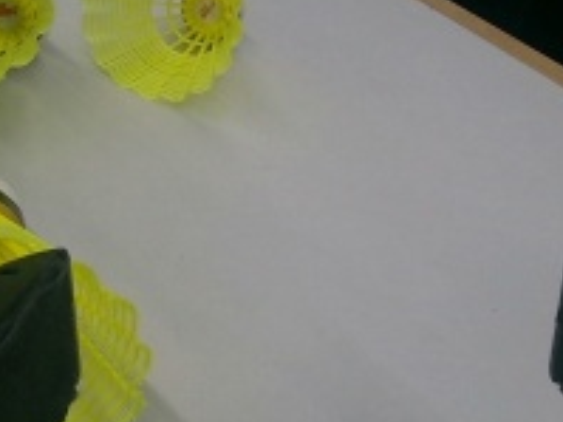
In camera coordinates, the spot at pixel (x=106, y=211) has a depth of 19 cm.
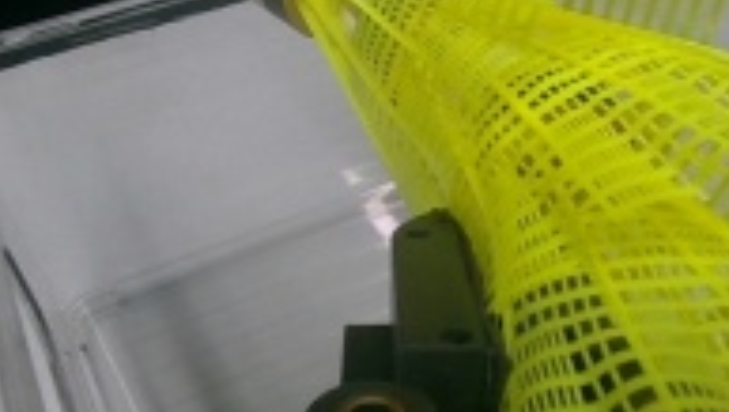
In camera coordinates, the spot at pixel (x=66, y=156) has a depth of 25 cm.
